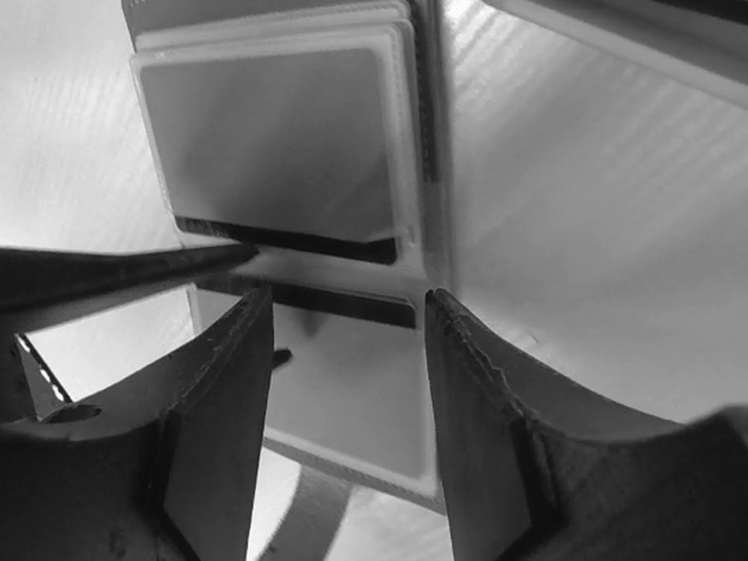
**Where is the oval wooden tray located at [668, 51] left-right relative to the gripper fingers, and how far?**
Right by 4.3 centimetres.

